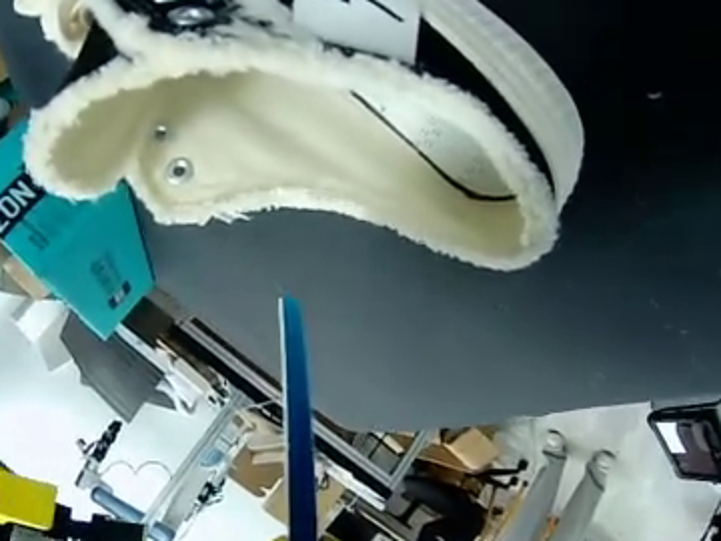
which of the spot at 261,125 and the spot at 27,393 does the camera see from farther away Answer: the spot at 27,393
Which of the spot at 381,251 and the spot at 583,445 is the camera farther from? Answer: the spot at 583,445
How far into the scene is the spot at 429,393, counting from the camera? Answer: 15.5 inches
Quick one: depth of the spot at 235,527? Answer: 99.3 inches
Is the camera more than 3 inches away from the spot at 407,95? Answer: yes
